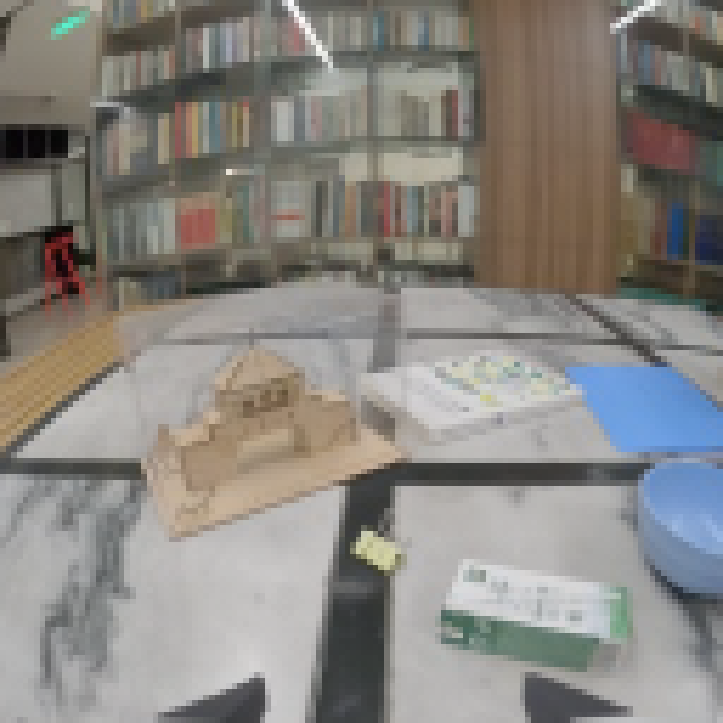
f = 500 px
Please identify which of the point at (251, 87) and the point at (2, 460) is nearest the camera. the point at (2, 460)
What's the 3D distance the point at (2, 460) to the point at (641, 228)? 261.4 cm
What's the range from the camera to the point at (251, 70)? 209.3 cm
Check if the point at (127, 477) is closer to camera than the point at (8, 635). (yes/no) no
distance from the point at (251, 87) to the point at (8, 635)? 244.1 cm
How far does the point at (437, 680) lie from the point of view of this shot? 27.4 cm
